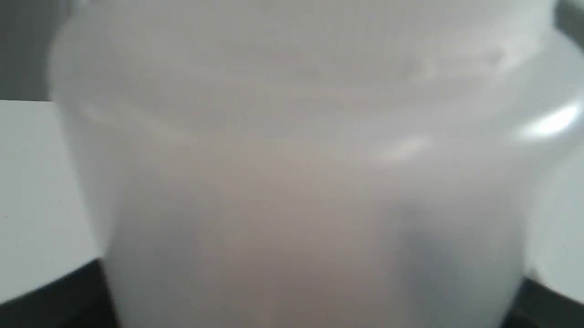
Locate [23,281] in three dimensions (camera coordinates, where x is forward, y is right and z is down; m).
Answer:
(0.204, -0.134, 0.064)

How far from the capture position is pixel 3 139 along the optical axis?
12.92 inches

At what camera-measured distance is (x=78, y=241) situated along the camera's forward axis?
0.233 m

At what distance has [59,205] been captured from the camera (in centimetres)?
26.0

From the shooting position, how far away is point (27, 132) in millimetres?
342

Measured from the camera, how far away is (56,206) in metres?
0.260

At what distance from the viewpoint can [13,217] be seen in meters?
0.247

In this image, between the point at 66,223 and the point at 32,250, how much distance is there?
2.6 cm

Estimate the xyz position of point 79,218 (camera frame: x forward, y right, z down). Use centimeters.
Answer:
(25.1, -13.0, 4.0)

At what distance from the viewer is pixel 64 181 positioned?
284mm

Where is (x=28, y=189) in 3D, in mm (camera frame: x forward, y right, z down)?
(272, -175, 24)

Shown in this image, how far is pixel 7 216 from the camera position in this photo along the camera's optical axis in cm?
24.7

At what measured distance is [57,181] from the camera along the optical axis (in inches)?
11.16
